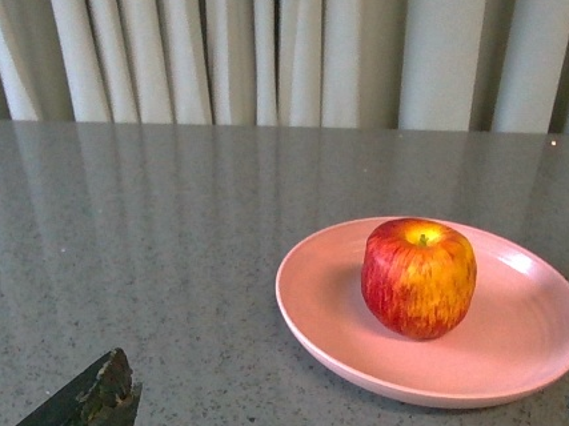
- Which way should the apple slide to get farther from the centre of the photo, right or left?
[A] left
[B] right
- B
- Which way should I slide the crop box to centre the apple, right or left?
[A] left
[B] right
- B
